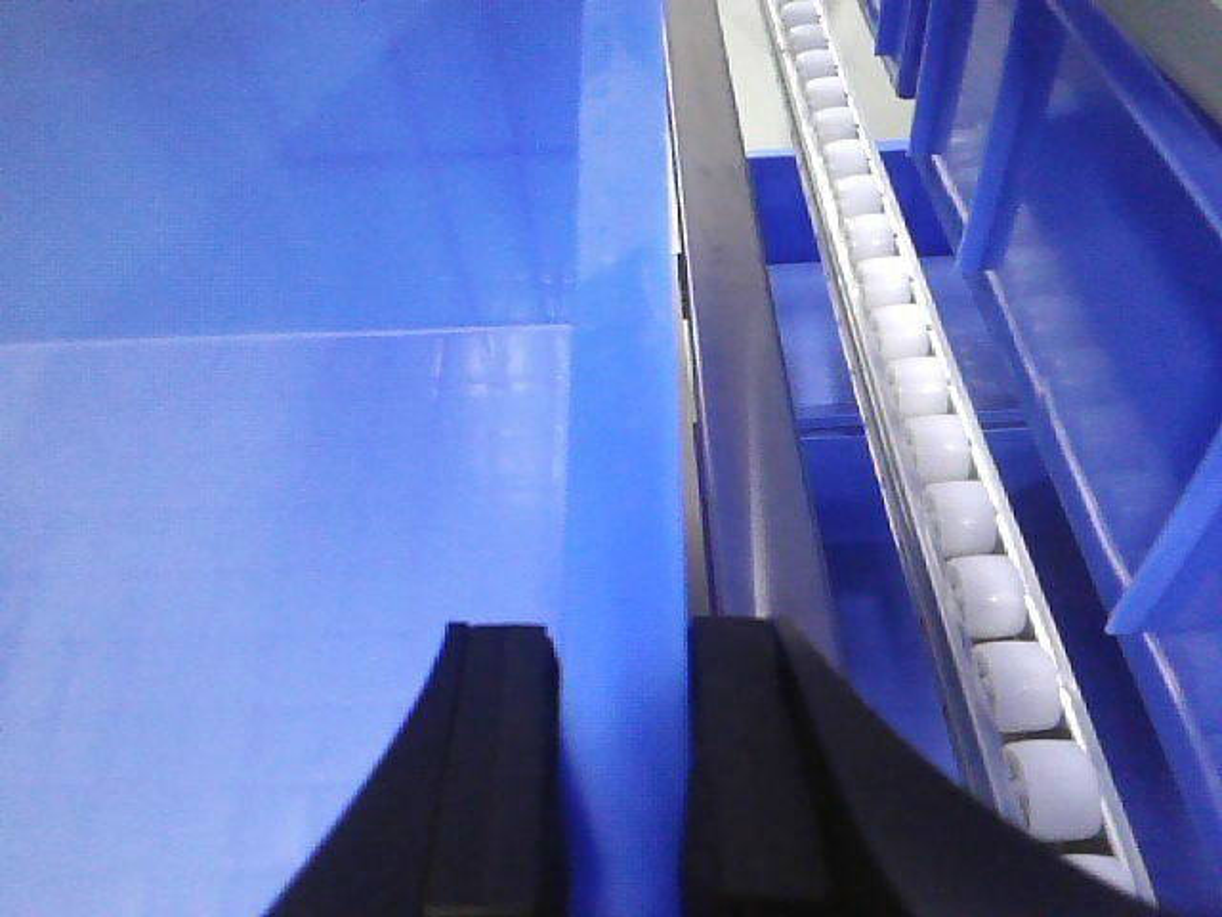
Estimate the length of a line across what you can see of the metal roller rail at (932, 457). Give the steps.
True span ~ 5.3 cm
Opposite edges: (878, 478), (984, 439)
Span in pixels = sqrt((984 - 878)**2 + (478 - 439)**2) = 113 px
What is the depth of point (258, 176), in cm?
27.6
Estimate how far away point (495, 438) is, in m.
0.320
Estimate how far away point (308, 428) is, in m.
0.316
